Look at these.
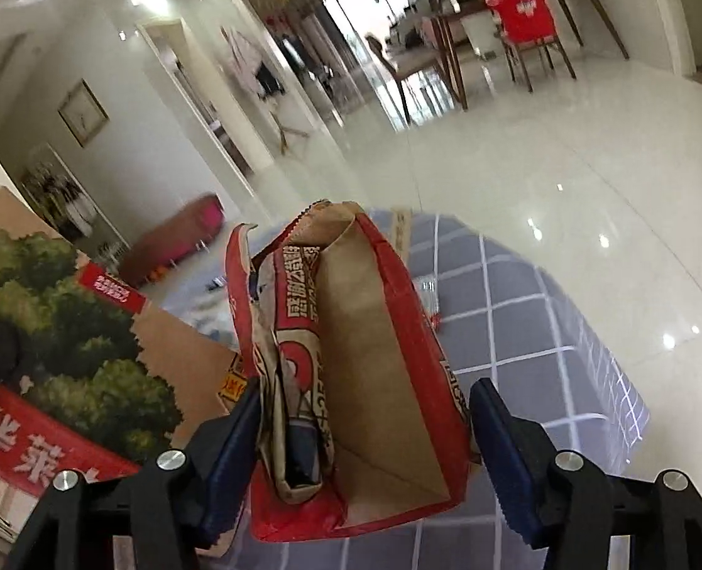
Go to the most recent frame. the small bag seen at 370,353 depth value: 0.11 metres
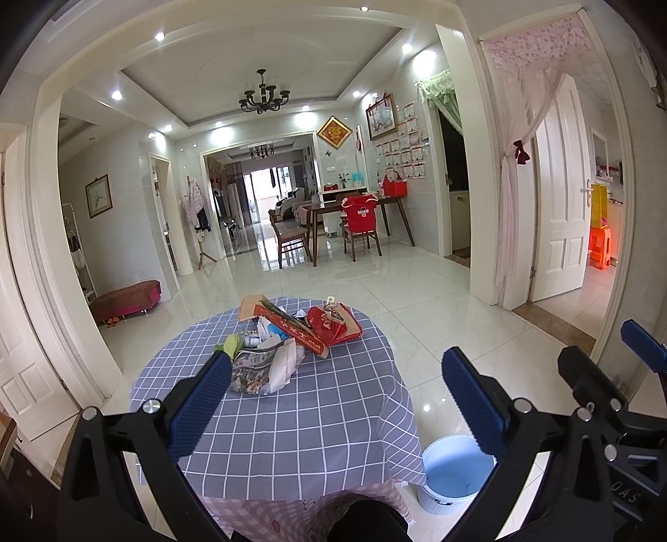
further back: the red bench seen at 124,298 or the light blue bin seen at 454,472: the red bench
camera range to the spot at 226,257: 4.22 metres
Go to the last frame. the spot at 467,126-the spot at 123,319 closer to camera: the spot at 467,126
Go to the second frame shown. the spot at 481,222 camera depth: 1.57 metres
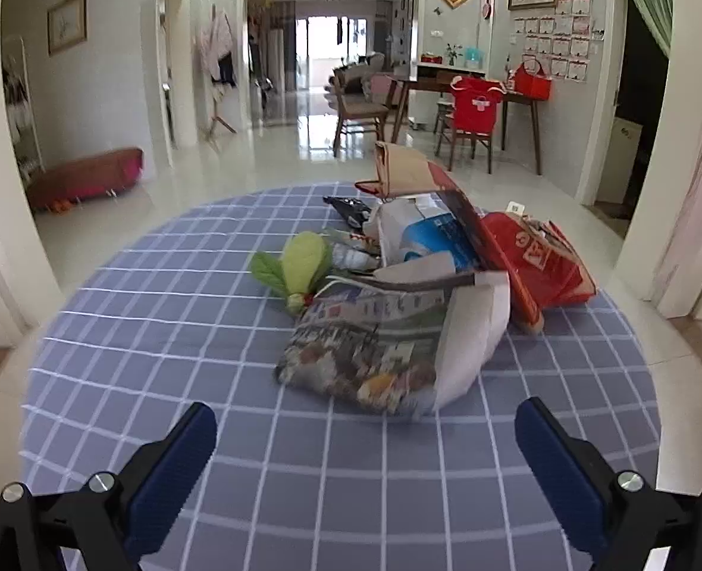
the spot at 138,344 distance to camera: 0.24 metres
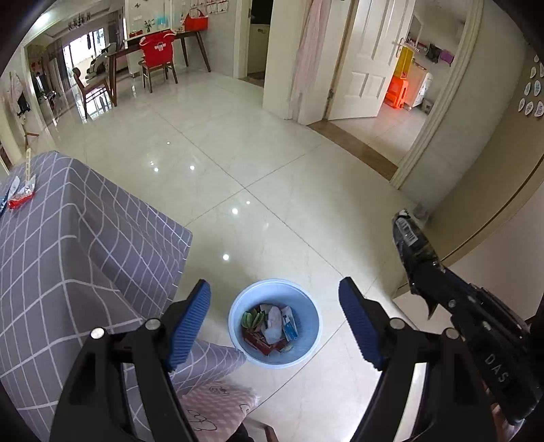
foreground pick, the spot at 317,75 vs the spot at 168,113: the spot at 317,75
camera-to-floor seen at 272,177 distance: 1.09 metres
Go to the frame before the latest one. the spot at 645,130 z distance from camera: 1.91 metres
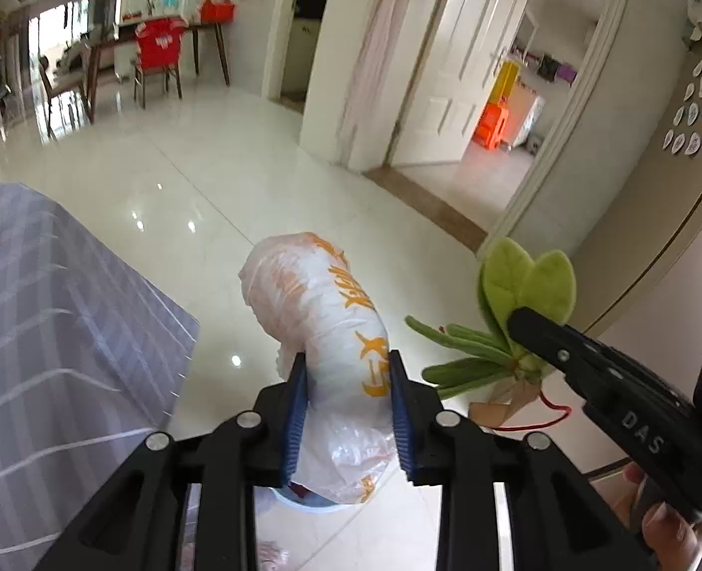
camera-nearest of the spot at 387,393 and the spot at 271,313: the spot at 387,393
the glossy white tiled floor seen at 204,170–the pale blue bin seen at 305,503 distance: 1.44 metres
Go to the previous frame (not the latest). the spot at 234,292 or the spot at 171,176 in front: the spot at 234,292
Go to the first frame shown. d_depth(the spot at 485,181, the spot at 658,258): 0.75 metres
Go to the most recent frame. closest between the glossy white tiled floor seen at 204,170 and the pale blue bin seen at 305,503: the pale blue bin
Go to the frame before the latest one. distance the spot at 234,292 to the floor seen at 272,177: 0.63 metres
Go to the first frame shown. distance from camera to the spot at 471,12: 2.00 metres
